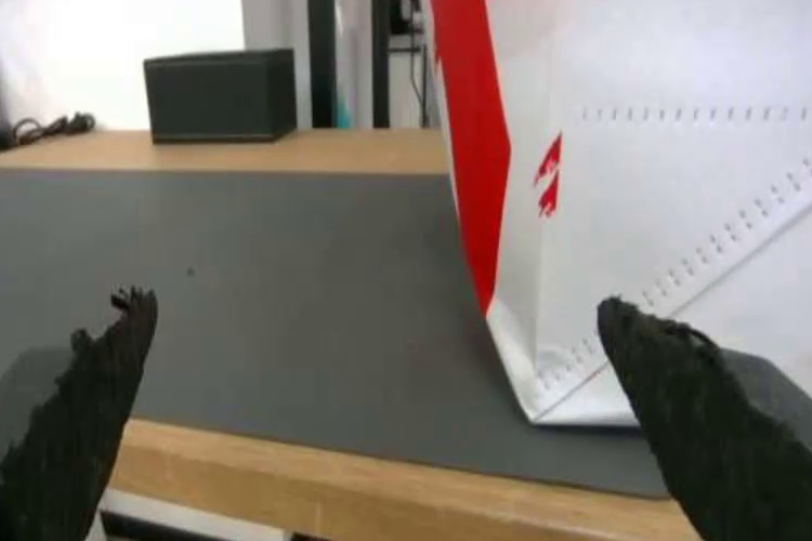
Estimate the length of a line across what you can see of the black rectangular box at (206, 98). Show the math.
Physical span ≈ 22.7 cm
Edge pixels: (148, 102), (295, 93)
Span in the image = √((295 − 148)² + (102 − 93)²) = 147 px
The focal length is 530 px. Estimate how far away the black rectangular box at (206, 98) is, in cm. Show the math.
Distance = focal length × physical span ÷ span in the image = 530 × 22.7 ÷ 147 = 81.8 cm
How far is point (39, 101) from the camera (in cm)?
103.4
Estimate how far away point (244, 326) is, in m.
0.353
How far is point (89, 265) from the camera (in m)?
0.431
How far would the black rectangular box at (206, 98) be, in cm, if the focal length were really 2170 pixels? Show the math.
Distance = focal length × physical span ÷ span in the image = 2170 × 22.7 ÷ 147 = 335.1 cm
